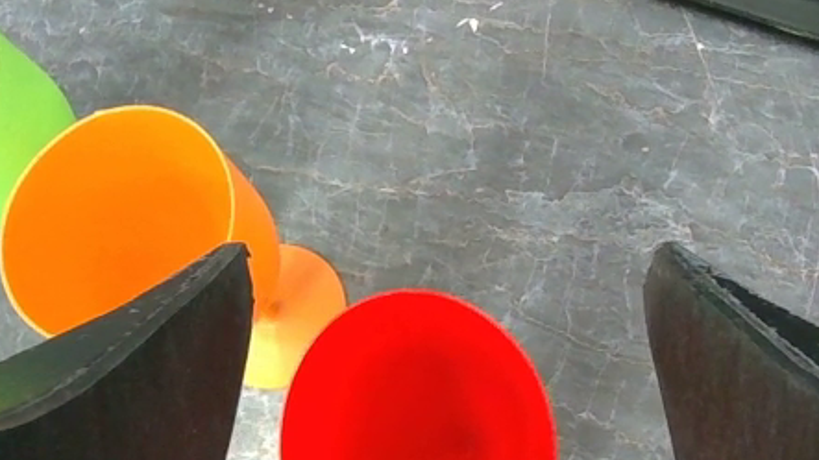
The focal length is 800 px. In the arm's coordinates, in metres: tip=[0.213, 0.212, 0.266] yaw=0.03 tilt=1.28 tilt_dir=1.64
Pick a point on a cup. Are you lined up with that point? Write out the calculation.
Cup: pixel (418, 444)
Where the gripper would land, going straight down: (492, 346)
Offset right in the image ≈ -0.026 m
Offset up in the image ≈ -0.026 m
Image right, in the arm's axes = (cos(yaw), sin(yaw)) = (cos(0.03), sin(0.03)) = (1.000, 0.030)
Image up, in the arm's axes = (-sin(yaw), cos(yaw)) = (-0.030, 1.000)
Move = offset right · image right + offset up · image up = -0.026 · (1.000, 0.030) + (-0.026) · (-0.030, 1.000) = (-0.025, -0.027) m
Target = tip + move = (0.213, 0.212) + (-0.025, -0.027) = (0.188, 0.185) m
Length of the move = √((-0.025)² + (-0.027)²) = 0.037 m
Lined up (within 0.02 m)? 0.037 ≥ 0.02, so no
